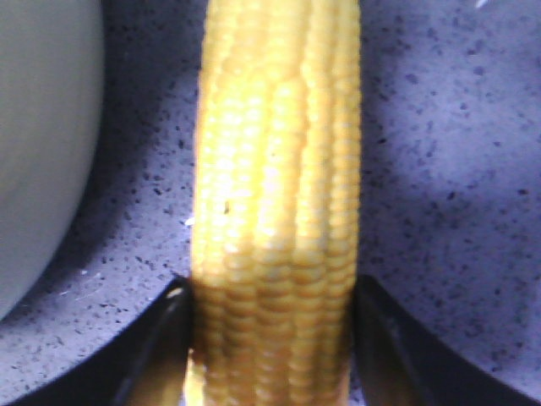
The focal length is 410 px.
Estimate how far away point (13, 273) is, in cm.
12.0
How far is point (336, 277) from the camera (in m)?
0.096
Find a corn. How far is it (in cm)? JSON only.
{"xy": [279, 134], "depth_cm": 9.2}
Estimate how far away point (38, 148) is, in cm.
10.6
